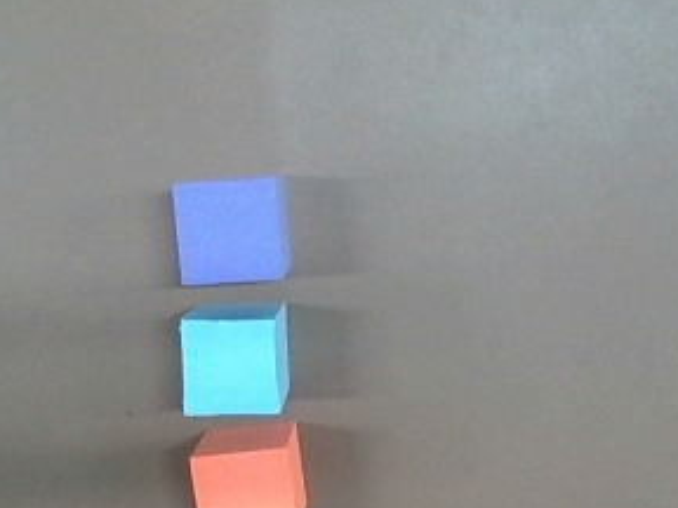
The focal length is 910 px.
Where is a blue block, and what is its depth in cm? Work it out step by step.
Pixel: (231, 219)
Edges: (177, 235), (288, 227)
Apparent size = sqrt((288 - 177)^2 + (235 - 227)^2) = 111 px
Actual size ≈ 6.5 cm
Depth = focal length * actual size / apparent size = 910 * 6.5 / 111 = 53.3 cm
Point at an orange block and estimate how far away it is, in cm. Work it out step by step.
Pixel: (246, 466)
Edges: (195, 489), (303, 478)
Apparent size = sqrt((303 - 195)^2 + (489 - 478)^2) = 109 px
Actual size ≈ 6.8 cm
Depth = focal length * actual size / apparent size = 910 * 6.8 / 109 = 56.8 cm
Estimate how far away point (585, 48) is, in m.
0.567
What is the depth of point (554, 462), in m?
0.626
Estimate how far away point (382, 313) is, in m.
0.605
